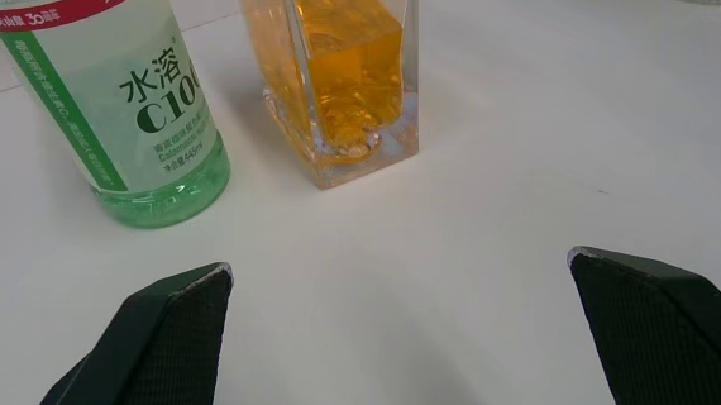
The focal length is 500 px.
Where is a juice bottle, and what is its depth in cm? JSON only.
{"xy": [117, 76], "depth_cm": 17.5}
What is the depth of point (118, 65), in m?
0.173
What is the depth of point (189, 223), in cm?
22.2
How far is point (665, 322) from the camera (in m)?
0.071
